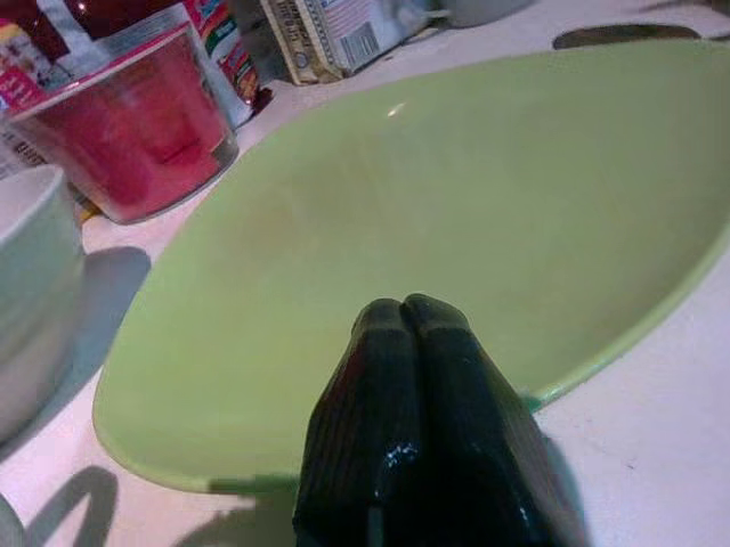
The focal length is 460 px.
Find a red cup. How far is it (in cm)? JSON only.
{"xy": [138, 133], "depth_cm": 27.1}
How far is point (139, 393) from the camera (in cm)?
14.4
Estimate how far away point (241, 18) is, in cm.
38.3
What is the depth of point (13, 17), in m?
0.316
